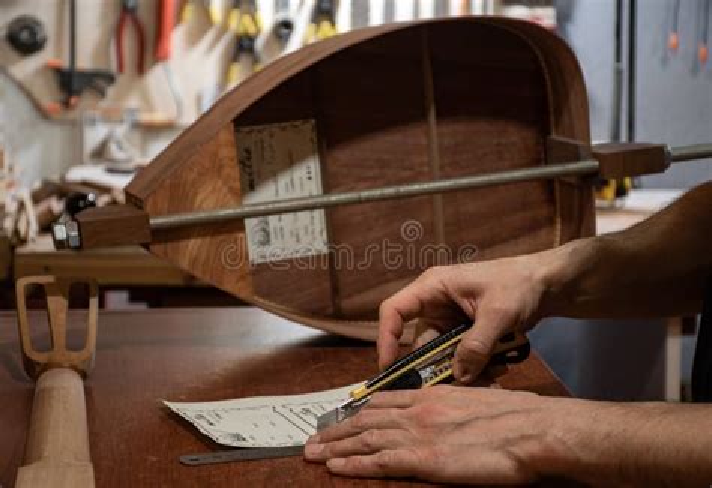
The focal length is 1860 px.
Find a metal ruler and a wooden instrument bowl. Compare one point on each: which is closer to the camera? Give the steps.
Metal ruler: at (241, 455), depth: about 132.1 cm
Wooden instrument bowl: at (388, 143), depth: about 171.5 cm
Compare the depths: 132.1 < 171.5
Closer: metal ruler
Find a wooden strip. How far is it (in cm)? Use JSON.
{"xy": [431, 135], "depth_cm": 172.5}
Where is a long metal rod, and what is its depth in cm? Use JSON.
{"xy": [373, 195], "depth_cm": 158.9}
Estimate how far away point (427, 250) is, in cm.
172.0
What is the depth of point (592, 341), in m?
2.240
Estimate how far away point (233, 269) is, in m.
1.596
